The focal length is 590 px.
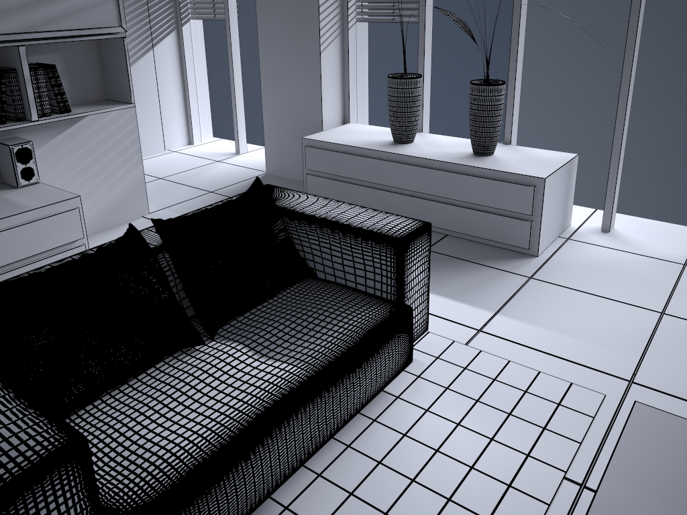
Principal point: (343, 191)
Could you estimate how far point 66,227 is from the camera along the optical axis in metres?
2.89

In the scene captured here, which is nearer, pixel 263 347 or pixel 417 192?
pixel 263 347

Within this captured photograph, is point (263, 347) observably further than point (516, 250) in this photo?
No

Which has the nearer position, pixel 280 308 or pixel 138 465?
pixel 138 465

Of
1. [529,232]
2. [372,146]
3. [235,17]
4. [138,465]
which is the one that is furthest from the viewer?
[235,17]

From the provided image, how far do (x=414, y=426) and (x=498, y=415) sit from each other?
30 centimetres

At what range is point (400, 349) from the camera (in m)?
2.08

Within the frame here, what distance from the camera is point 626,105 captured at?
10.8ft

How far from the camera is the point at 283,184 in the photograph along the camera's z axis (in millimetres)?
4531

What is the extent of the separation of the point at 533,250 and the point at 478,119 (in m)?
0.81

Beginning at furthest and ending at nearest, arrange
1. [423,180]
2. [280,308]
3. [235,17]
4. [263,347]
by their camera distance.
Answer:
1. [235,17]
2. [423,180]
3. [280,308]
4. [263,347]

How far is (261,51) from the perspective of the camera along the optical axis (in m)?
4.48

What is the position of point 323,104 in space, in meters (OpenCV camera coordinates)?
(-0.14, -0.63, 4.28)

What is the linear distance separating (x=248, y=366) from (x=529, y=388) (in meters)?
1.04

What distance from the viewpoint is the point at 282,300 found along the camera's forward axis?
2228mm

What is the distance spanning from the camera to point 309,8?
409 cm

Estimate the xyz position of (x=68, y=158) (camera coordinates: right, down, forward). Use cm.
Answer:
(-160, -19, 344)

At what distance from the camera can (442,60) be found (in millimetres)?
14141

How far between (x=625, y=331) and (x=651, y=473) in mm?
1340

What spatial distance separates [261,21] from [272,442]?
135 inches

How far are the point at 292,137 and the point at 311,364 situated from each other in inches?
114

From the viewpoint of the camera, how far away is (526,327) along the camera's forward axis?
2.56 m

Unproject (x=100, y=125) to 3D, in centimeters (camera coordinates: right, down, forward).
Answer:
(-146, -40, 357)
